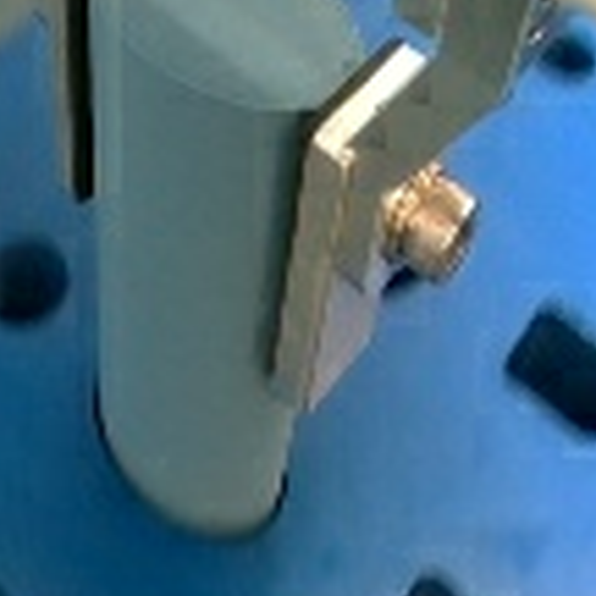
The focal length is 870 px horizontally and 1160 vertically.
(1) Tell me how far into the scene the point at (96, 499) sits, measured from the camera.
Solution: That's 17.6 cm.
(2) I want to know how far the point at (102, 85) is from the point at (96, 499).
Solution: About 7.1 cm apart.
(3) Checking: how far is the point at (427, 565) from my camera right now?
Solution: Close to 17.7 cm.
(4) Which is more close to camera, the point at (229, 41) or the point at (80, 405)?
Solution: The point at (229, 41) sits closer.
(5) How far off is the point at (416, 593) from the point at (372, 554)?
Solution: Close to 1.1 cm.
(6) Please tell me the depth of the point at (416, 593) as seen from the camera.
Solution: The depth is 17.9 cm.
